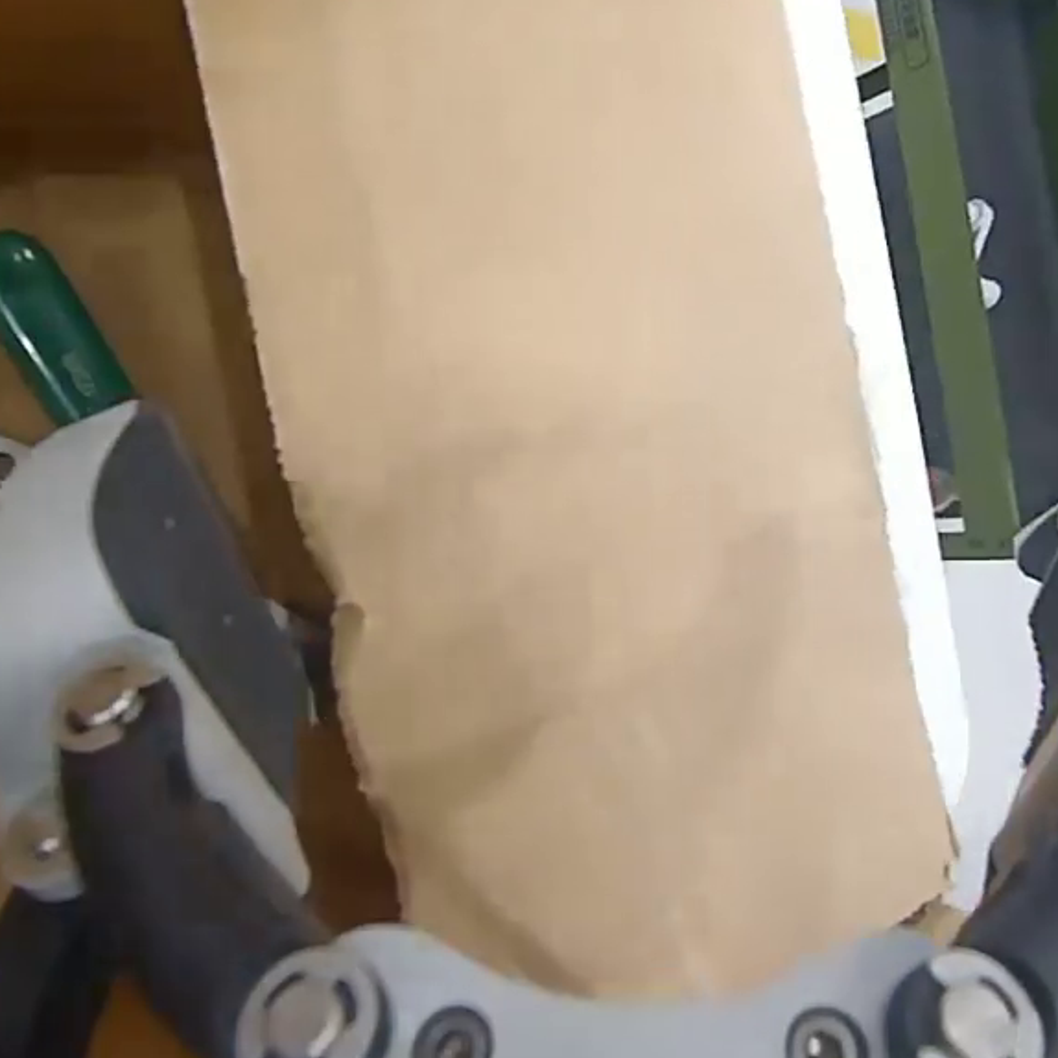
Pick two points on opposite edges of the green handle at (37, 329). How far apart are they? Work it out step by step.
Physical size ≈ 2.2 cm
Opposite edges: (3, 351), (83, 301)
Size in pixels = √((83 − 3)² + (351 − 301)²) = 94 px
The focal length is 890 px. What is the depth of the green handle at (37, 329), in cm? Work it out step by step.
Depth = focal length × physical size / size in pixels = 890 × 2.2 / 94 = 20.8 cm
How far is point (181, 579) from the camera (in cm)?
9.3
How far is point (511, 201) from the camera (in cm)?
16.5
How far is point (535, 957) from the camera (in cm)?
16.5
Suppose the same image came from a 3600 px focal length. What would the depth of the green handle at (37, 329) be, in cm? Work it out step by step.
Depth = focal length × physical size / size in pixels = 3600 × 2.2 / 94 = 84.3 cm
